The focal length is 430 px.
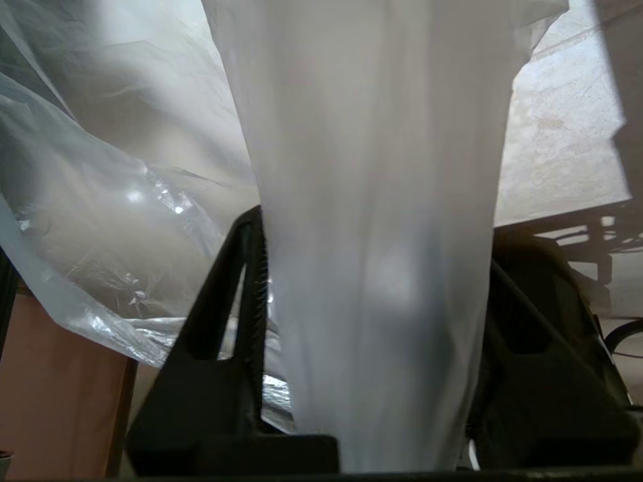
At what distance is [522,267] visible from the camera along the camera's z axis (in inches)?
24.37

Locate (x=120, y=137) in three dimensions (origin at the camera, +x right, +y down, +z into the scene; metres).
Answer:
(-0.176, -0.090, 0.373)

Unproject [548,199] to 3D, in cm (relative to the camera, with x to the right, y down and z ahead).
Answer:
(25.9, -4.8, 49.6)

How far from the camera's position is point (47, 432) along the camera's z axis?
2.336ft

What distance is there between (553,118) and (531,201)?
0.152 meters

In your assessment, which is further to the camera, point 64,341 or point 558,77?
point 64,341

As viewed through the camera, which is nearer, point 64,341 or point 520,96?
point 520,96

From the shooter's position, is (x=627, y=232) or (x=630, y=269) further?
(x=630, y=269)

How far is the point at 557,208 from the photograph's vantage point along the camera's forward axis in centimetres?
51.5

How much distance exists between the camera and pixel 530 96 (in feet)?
1.135

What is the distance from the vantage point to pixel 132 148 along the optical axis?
385 millimetres

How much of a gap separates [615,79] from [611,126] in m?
0.061

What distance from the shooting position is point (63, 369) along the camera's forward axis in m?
0.754

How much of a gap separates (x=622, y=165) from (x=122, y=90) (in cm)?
46.8

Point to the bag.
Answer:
(369, 168)

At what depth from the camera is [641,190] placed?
1.561 ft

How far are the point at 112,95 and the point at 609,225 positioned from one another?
22.99 inches

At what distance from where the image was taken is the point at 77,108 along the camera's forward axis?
340 millimetres
